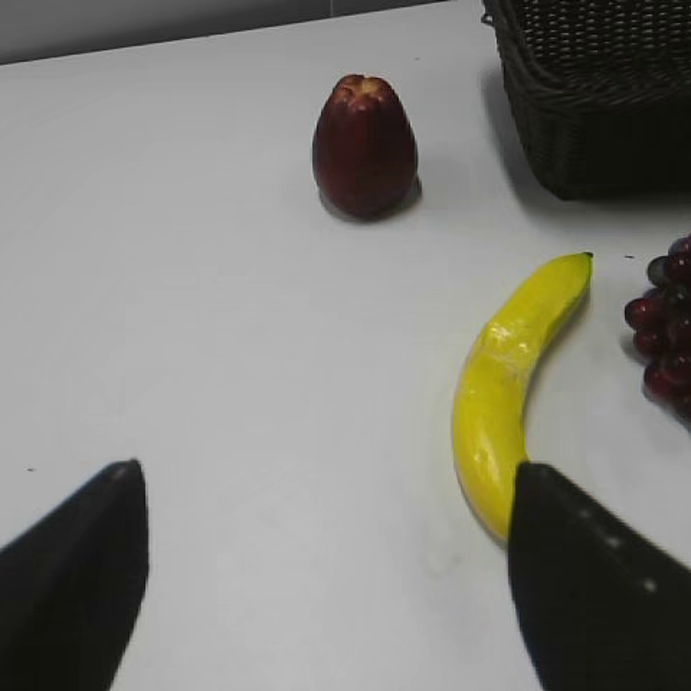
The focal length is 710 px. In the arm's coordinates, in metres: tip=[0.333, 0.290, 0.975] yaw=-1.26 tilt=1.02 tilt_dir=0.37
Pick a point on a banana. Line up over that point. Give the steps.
Banana: pixel (511, 380)
Where the gripper would land: below the image
Offset right in the image ≈ 0.080 m
Offset up in the image ≈ 0.147 m
Image right, in the arm's axes = (cos(yaw), sin(yaw)) = (cos(-1.26), sin(-1.26)) = (0.306, -0.952)
Image up, in the arm's axes = (-sin(yaw), cos(yaw)) = (0.952, 0.306)
Move = offset right × image right + offset up × image up = 0.080 × (0.306, -0.952) + 0.147 × (0.952, 0.306) = (0.164, -0.031) m
New position = tip + move = (0.333, 0.290) + (0.164, -0.031) = (0.497, 0.259) m
Length of the move = √(0.164² + (-0.031)²) = 0.167 m
Already lined up (within 0.02 m)? 0.167 ≥ 0.02, so no
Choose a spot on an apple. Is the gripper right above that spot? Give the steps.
Apple: pixel (366, 144)
Where the gripper would land: below the image
Offset right in the image ≈ 0.015 m
Offset up in the image ≈ 0.304 m
Image right, in the arm's axes = (cos(yaw), sin(yaw)) = (cos(-1.26), sin(-1.26)) = (0.306, -0.952)
Image up, in the arm's axes = (-sin(yaw), cos(yaw)) = (0.952, 0.306)
Move = offset right × image right + offset up × image up = 0.015 × (0.306, -0.952) + 0.304 × (0.952, 0.306) = (0.294, 0.079) m
New position = tip + move = (0.333, 0.290) + (0.294, 0.079) = (0.627, 0.369) m
Length of the move = √(0.294² + 0.079²) = 0.304 m
Lined up (within 0.02 m)? 0.304 ≥ 0.02, so no
